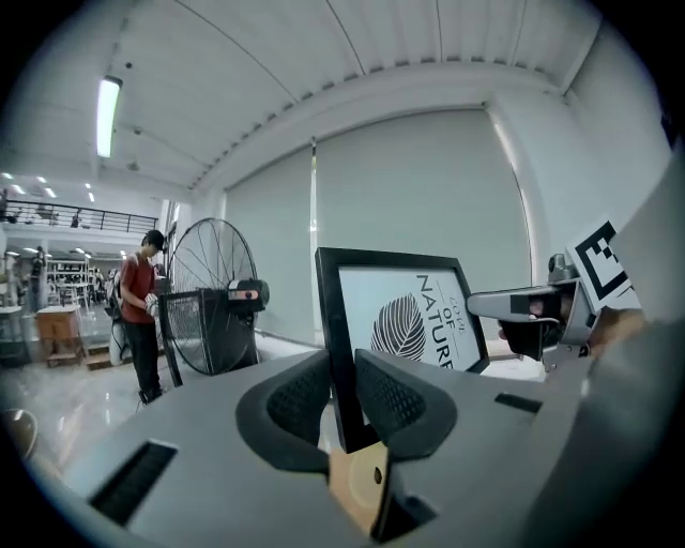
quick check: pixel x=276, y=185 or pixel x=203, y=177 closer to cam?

pixel x=276, y=185

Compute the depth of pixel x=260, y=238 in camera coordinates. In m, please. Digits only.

2.05

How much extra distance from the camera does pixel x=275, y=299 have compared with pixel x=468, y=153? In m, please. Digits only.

0.88

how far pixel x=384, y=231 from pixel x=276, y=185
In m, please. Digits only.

1.57

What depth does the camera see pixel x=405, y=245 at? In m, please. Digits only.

1.36

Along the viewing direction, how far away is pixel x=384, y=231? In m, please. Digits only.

1.42

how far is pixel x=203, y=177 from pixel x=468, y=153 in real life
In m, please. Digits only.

4.14

